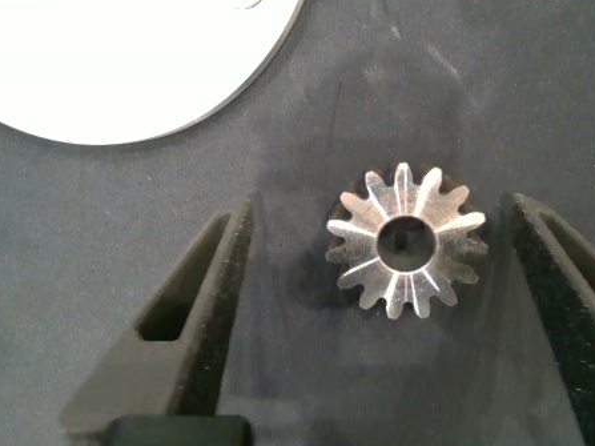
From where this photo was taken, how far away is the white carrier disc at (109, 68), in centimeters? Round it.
Approximately 13 centimeters.

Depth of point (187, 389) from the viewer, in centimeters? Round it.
Approximately 7 centimeters.

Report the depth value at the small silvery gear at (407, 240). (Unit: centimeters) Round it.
Approximately 13 centimeters.

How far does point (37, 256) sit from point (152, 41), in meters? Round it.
Approximately 0.08 meters.

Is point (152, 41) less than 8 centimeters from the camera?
No.

